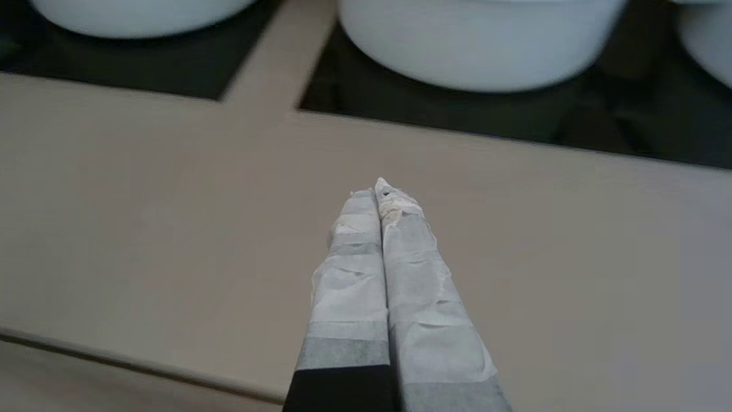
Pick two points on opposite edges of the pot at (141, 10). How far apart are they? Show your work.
Physical size ≈ 23.8 cm
Edges: (38, 10), (239, 10)
Size in pixels = 239 − 38 = 201 px
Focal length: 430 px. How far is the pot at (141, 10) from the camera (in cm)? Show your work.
Distance from the camera = focal length × physical size ÷ size in pixels = 430 × 23.8 ÷ 201 = 50.9 cm
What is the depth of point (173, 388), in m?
0.27
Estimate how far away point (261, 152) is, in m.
0.39
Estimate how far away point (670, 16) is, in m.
0.49
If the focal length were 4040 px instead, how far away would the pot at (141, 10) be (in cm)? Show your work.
Distance from the camera = focal length × physical size ÷ size in pixels = 4040 × 23.8 ÷ 201 = 478.4 cm
